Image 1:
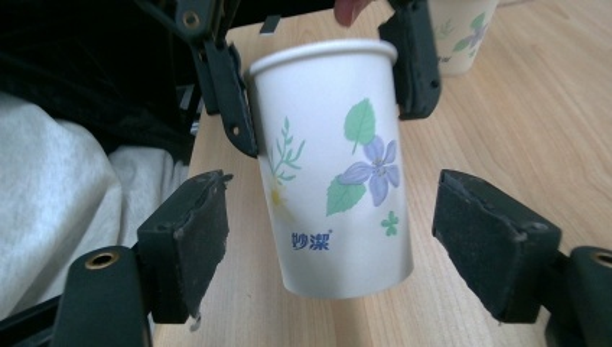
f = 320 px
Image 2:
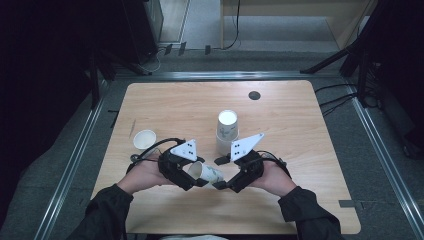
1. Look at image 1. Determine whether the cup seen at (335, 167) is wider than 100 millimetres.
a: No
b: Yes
a
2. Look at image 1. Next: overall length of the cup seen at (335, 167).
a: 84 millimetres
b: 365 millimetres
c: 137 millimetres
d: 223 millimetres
a
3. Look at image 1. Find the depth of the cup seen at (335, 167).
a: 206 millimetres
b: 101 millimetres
b
